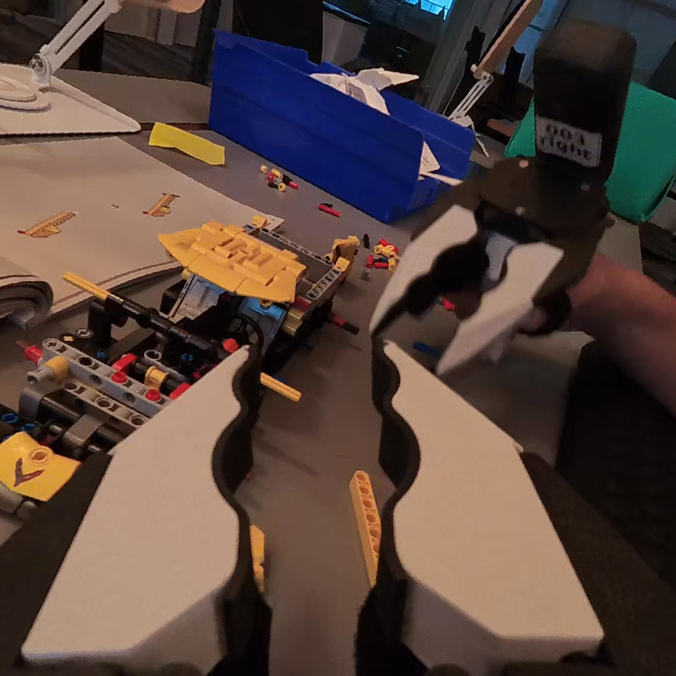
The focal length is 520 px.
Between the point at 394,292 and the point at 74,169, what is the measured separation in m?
0.293

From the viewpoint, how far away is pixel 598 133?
299mm

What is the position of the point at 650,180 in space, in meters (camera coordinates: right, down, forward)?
(0.757, -0.369, 1.347)

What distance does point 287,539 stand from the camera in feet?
0.684

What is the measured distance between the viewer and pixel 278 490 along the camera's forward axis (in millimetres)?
229

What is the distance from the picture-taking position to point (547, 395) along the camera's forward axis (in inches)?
15.96

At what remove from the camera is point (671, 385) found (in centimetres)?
37.8

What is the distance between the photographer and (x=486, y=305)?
28.7cm

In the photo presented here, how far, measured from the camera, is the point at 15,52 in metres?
2.850

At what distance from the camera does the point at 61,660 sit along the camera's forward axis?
0.187 ft

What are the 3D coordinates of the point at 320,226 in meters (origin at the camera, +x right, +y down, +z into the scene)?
(-0.018, -0.106, 0.535)

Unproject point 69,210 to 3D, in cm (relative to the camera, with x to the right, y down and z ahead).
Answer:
(-18.6, -8.4, 36.8)

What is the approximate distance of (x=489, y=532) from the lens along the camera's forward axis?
0.250 ft
